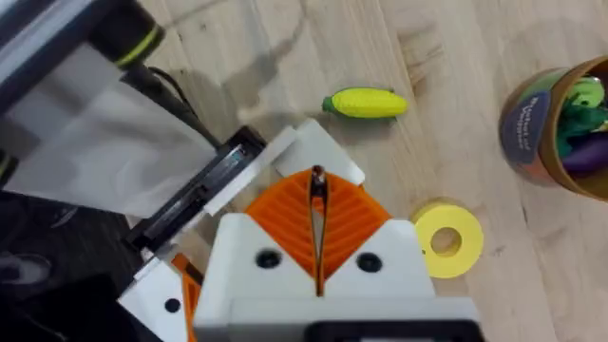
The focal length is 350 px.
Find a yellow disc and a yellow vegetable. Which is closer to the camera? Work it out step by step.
Yellow disc: at (450, 261), depth ≈ 40.6 cm
Yellow vegetable: at (359, 103), depth ≈ 36.1 cm
Depths: 36.1 < 40.6
Answer: yellow vegetable
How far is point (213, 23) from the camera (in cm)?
37.5
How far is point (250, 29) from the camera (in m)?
0.38
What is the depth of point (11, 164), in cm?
11.0
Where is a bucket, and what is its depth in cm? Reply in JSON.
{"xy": [530, 113], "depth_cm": 34.1}
